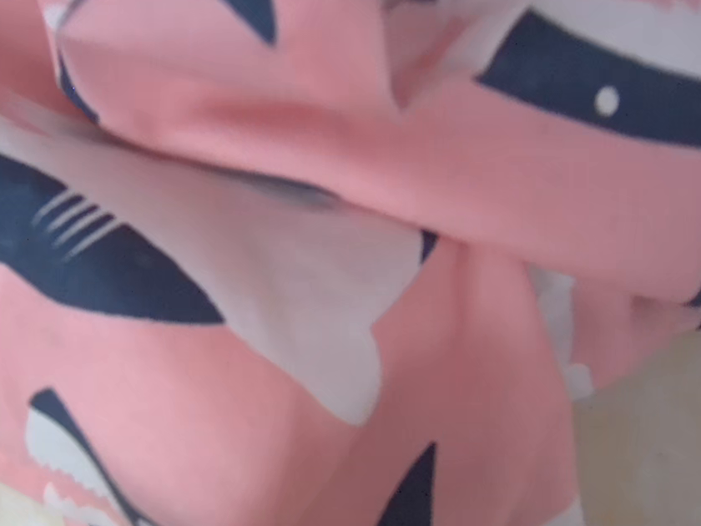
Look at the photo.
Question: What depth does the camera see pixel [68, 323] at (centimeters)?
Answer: 8.0 centimeters

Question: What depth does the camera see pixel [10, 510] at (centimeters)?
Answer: 15.2 centimeters

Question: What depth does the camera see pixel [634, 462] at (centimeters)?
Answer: 17.0 centimeters

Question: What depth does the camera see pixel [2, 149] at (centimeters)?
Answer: 8.7 centimeters

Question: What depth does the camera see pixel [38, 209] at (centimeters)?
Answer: 8.4 centimeters

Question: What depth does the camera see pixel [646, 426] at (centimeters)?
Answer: 17.2 centimeters

